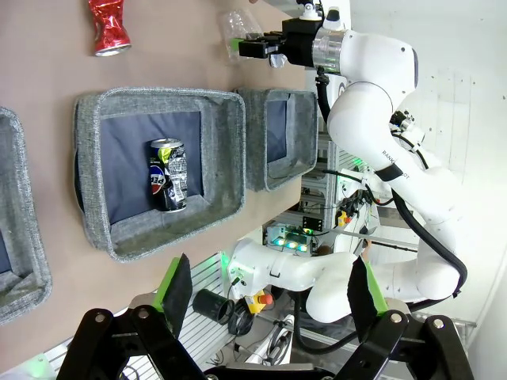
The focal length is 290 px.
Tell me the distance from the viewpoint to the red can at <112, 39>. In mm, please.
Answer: 299
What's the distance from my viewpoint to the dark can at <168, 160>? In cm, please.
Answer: 42.4
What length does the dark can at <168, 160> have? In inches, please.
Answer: 4.5
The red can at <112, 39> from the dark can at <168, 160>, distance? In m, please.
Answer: 0.199
